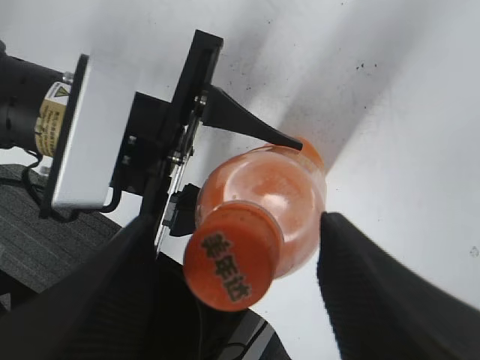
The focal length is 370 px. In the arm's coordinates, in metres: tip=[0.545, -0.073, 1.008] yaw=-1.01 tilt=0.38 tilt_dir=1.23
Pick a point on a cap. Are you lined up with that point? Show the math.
Cap: pixel (231, 259)
Spot straight below the gripper: (238, 243)
Error right in the picture ~ 0.000 m
Error up in the picture ~ -0.002 m
Picture right, in the arm's axes = (cos(yaw), sin(yaw)) = (cos(-1.01), sin(-1.01)) = (0.532, -0.847)
Picture up, in the arm's axes = (-sin(yaw), cos(yaw)) = (0.847, 0.532)
Move = error right * picture right + error up * picture up = 0.000 * (0.532, -0.847) + (-0.002) * (0.847, 0.532) = (-0.002, -0.001) m
Goal = tip + move = (0.545, -0.073) + (-0.002, -0.001) = (0.543, -0.074) m
Distance to move = sqrt((-0.002)**2 + (-0.001)**2) = 0.002 m
Lined up (within 0.02 m)? 0.002 < 0.02, so yes
